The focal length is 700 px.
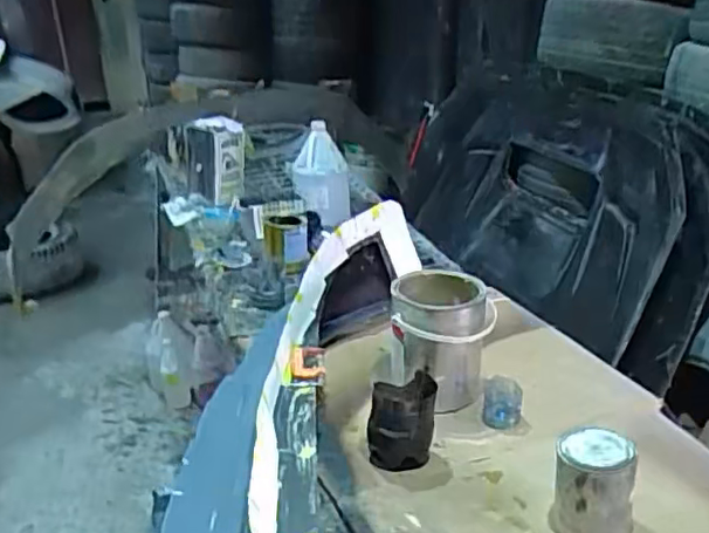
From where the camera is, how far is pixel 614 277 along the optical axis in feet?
6.971

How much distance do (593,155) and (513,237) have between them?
46.7cm

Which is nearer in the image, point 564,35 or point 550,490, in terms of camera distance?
point 550,490

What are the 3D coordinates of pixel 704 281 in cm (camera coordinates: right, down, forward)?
(100.5, 4.2, 190.3)

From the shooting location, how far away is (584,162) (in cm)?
244.7

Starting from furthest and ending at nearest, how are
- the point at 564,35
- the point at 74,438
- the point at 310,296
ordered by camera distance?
1. the point at 564,35
2. the point at 74,438
3. the point at 310,296

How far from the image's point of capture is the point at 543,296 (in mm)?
2363

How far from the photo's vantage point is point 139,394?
2.602 m

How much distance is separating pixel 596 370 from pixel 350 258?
529mm

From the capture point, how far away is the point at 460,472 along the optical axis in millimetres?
1032

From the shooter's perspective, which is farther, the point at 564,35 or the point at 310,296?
the point at 564,35

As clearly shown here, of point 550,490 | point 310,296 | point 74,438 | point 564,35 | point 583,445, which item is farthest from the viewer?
point 564,35

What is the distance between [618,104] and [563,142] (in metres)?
0.226

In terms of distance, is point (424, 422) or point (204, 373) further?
point (204, 373)

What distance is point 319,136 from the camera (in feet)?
6.498

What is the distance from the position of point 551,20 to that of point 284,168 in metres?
1.184

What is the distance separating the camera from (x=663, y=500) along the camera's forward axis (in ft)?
3.211

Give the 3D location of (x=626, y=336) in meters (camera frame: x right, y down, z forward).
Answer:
(0.816, 0.209, 2.000)

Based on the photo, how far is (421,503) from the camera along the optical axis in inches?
38.22

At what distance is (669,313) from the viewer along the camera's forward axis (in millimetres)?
2040

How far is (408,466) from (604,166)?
1.682m

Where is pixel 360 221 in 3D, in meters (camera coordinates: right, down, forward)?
(0.018, -0.084, 1.404)

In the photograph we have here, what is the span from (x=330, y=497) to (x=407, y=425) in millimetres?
148
